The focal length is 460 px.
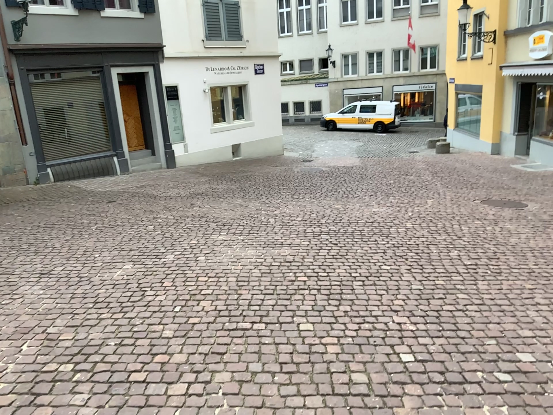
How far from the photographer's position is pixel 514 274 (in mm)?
4223

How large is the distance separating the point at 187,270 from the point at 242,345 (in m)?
1.76

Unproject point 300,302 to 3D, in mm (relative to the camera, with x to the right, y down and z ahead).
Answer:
(230, 766, 3695)

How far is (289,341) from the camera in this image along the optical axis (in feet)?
9.99

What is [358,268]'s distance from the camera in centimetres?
452

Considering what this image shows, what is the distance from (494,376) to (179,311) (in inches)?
87.3

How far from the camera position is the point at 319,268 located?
179 inches

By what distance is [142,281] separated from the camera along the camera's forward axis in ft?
14.1

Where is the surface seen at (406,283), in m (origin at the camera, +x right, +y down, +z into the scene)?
(1.20, 0.67, 4.07)

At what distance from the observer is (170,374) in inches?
105

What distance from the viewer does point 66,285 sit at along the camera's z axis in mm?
4262

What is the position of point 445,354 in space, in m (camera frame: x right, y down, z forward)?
(1.08, 0.91, 2.84)

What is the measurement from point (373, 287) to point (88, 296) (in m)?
2.47

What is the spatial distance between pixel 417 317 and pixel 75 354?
2369 millimetres

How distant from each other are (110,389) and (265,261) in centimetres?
249

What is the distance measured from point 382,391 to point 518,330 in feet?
4.20

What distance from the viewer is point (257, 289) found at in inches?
158

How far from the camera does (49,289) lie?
13.7ft
